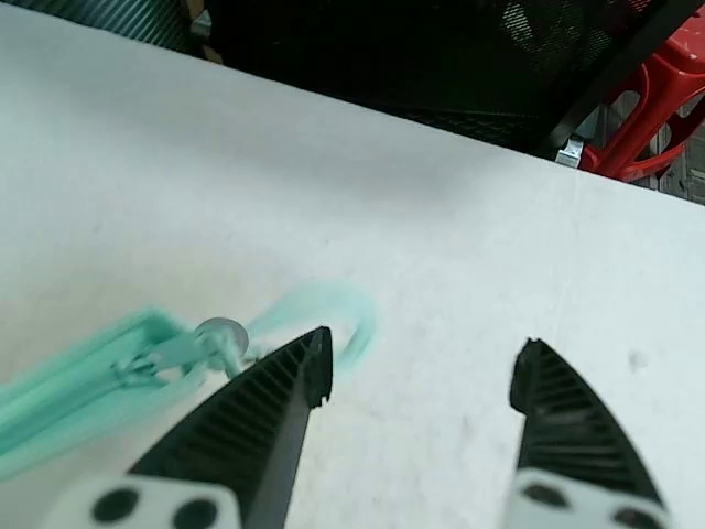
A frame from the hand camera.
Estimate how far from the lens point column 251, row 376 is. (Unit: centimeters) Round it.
11
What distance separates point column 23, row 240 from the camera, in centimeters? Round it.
36
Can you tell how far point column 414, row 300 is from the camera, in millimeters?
375
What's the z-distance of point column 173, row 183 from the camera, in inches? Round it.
15
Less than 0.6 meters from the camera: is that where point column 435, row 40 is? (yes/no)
Yes.
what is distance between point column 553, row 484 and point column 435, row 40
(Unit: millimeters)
469
